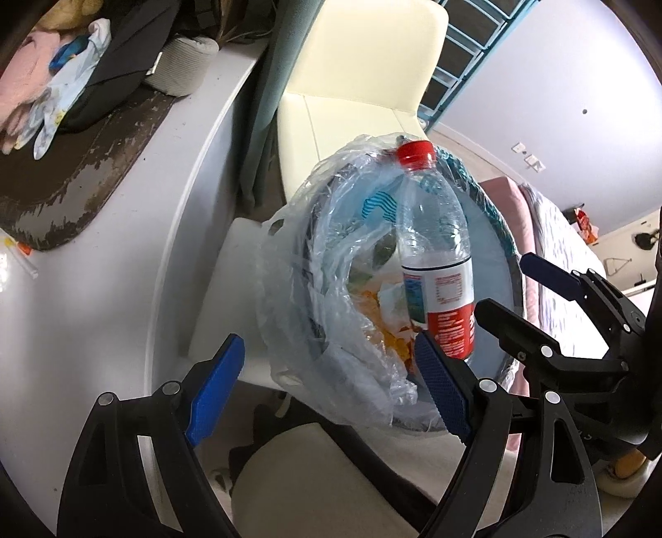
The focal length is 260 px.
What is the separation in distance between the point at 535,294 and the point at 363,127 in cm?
69.2

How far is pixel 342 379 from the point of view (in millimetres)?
134

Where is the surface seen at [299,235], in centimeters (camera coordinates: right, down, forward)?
(-1.8, -2.0, 15.1)

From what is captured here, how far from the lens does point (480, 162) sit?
151.1 centimetres

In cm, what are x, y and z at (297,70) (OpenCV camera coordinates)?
(-6.9, -43.4, 43.1)

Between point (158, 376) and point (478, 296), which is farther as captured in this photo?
point (478, 296)

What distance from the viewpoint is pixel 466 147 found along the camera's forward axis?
58.10 inches

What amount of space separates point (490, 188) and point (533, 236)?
246 mm

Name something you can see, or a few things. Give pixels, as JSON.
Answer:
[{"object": "clear plastic bag", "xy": [298, 289]}, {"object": "grey ribbed cushion", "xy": [182, 66]}, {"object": "white windowsill ledge", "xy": [103, 265]}]

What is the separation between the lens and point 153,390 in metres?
0.188

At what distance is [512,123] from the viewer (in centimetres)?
116.1

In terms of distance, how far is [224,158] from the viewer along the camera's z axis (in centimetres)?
50.4

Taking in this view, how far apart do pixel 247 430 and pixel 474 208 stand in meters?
0.856

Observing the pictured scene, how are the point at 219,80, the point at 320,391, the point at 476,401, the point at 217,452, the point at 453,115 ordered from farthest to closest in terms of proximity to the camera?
the point at 453,115 → the point at 217,452 → the point at 219,80 → the point at 320,391 → the point at 476,401

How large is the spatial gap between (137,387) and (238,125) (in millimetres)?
588

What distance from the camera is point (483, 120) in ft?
4.035

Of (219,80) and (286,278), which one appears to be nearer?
(286,278)

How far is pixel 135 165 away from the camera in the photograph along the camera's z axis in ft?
0.712
